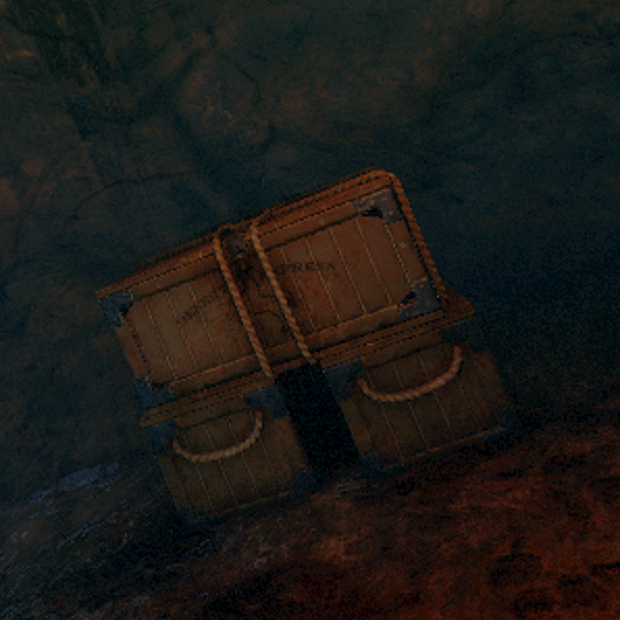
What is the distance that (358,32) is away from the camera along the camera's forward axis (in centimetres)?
722

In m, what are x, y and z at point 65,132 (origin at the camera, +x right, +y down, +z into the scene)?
(-3.06, -2.21, 7.72)

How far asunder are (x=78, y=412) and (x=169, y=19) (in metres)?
4.55

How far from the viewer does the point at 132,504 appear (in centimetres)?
556

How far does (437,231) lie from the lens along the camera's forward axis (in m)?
7.79

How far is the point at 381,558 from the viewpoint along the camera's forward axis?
3657 mm

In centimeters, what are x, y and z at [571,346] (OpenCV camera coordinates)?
(180, 19, 516)

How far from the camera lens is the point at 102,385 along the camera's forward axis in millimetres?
6903

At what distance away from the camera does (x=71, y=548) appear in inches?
204

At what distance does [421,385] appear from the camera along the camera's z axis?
4308 mm

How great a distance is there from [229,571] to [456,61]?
5.31m

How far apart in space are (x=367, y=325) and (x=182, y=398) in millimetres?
1296

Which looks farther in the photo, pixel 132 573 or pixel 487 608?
pixel 132 573

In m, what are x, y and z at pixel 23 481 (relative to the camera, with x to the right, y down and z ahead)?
(-2.83, 1.63, 6.61)

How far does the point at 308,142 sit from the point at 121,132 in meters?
2.29

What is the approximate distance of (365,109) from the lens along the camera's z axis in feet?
23.7

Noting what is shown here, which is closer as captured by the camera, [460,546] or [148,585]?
[460,546]

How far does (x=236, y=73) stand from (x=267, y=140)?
89 cm

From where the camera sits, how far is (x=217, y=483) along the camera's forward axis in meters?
4.62

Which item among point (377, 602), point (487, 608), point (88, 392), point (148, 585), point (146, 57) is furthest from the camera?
point (146, 57)

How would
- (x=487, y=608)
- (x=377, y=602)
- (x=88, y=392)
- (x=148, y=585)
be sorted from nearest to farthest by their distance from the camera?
(x=487, y=608) → (x=377, y=602) → (x=148, y=585) → (x=88, y=392)

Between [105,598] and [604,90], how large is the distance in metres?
6.37

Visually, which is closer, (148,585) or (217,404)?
(148,585)
